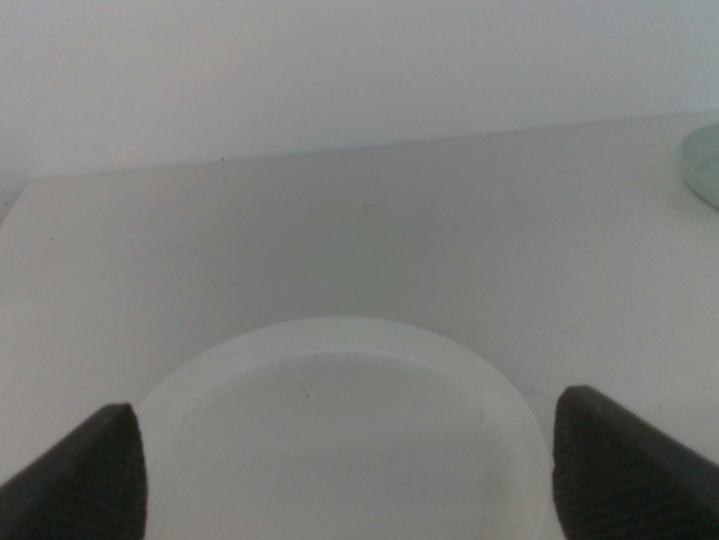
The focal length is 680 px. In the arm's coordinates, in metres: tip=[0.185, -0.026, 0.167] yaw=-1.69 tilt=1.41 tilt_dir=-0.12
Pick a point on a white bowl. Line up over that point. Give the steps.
White bowl: pixel (333, 428)
Where the gripper would land: below the image
Offset right in the image ≈ -0.004 m
Offset up in the image ≈ 0.152 m
Image right, in the arm's axes = (cos(yaw), sin(yaw)) = (cos(-1.69), sin(-1.69)) = (-0.119, -0.993)
Image up, in the arm's axes = (-sin(yaw), cos(yaw)) = (0.993, -0.119)
Move = offset right × image right + offset up × image up = -0.004 × (-0.119, -0.993) + 0.152 × (0.993, -0.119) = (0.151, -0.014) m
New position = tip + move = (0.185, -0.026) + (0.151, -0.014) = (0.336, -0.040) m
Length of the move = √(0.151² + (-0.014)²) = 0.152 m
Lined up to begin with (within 0.02 m)? 0.152 ≥ 0.02, so no
